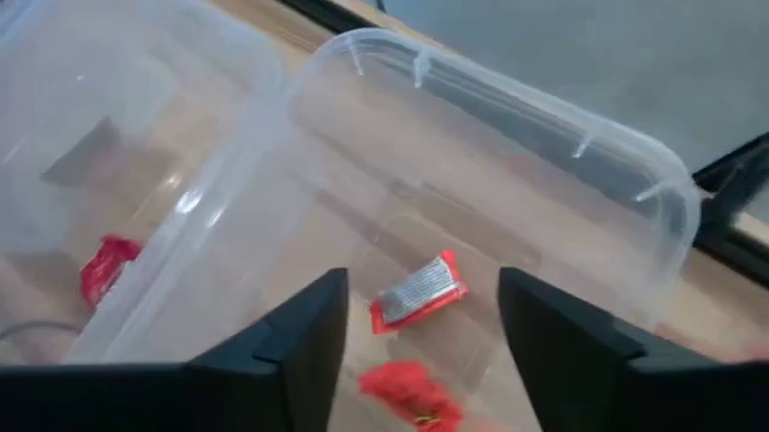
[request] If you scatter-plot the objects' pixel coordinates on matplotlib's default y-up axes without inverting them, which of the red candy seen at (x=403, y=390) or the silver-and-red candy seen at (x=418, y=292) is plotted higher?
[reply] The red candy.
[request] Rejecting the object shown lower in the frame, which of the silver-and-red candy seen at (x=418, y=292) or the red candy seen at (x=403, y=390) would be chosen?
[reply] The silver-and-red candy.
